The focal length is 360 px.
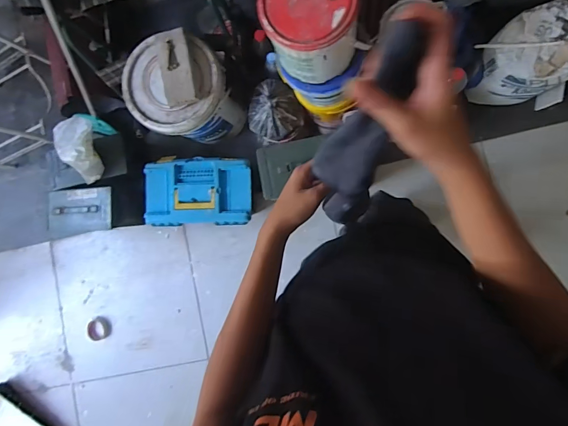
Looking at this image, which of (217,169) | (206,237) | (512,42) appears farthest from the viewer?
(206,237)

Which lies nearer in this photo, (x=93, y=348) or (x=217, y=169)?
(x=217, y=169)

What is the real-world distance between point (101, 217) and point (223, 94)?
0.66 m

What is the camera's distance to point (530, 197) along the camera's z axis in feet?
4.40

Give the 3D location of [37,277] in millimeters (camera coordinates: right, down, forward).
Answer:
(-1050, 267, 1632)

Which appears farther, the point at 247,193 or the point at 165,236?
the point at 165,236

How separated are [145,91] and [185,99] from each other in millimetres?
150

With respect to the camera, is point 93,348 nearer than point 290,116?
No

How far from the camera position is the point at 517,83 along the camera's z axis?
3.451 feet

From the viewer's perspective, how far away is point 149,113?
3.626 ft

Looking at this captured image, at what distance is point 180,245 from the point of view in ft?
4.90

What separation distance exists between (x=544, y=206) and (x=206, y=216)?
127.8 cm

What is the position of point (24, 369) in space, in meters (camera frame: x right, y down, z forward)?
(-1.040, 0.621, 1.568)

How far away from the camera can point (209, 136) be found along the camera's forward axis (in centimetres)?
131.7

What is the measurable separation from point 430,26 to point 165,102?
38.57 inches

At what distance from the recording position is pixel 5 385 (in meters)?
1.57

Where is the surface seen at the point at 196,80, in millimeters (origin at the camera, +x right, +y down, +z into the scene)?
(-257, -396, 1055)

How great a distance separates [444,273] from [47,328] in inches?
67.67

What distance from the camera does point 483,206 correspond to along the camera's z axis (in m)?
0.31

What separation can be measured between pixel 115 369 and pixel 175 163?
34.59 inches

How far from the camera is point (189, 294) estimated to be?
58.99 inches

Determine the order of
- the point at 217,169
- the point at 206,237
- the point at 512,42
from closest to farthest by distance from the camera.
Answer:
the point at 512,42 → the point at 217,169 → the point at 206,237

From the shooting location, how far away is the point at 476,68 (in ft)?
3.74
